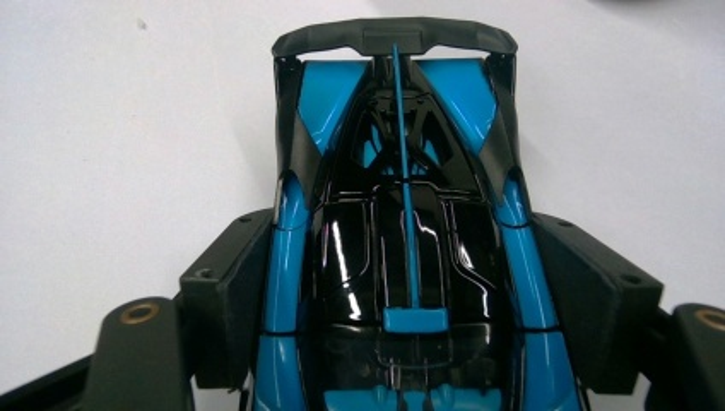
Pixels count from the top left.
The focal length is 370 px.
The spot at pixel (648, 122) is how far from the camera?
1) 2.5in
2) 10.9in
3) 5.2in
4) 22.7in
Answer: 3
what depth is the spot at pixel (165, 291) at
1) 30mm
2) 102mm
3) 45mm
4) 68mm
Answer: 2
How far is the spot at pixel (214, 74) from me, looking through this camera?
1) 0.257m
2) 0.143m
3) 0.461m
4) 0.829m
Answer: 2
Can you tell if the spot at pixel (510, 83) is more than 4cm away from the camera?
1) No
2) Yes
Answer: 2
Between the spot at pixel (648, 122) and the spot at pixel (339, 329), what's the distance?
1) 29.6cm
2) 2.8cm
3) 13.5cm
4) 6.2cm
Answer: 3
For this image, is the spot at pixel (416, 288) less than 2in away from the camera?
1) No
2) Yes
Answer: 1
